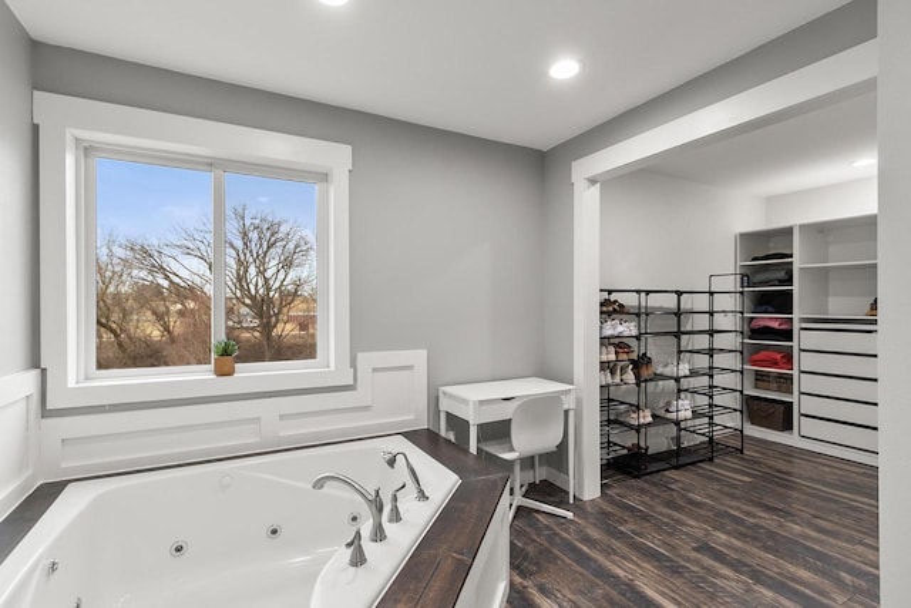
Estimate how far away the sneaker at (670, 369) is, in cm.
383.4
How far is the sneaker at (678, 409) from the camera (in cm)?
378.0
